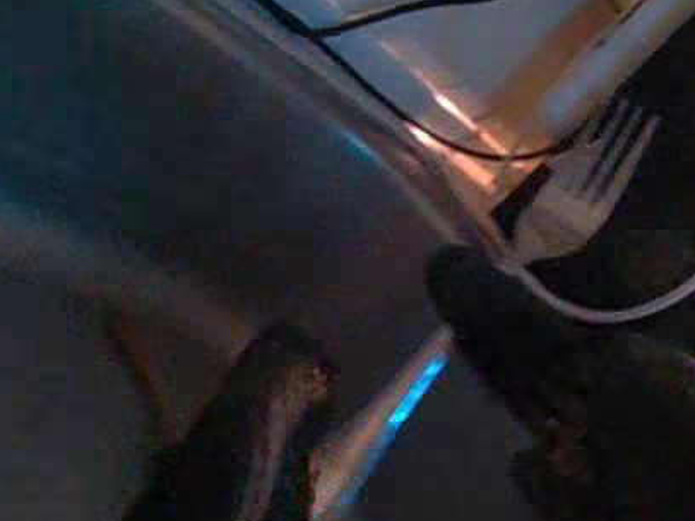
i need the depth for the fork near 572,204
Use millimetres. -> about 521 mm
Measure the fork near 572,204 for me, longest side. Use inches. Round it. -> about 5 in
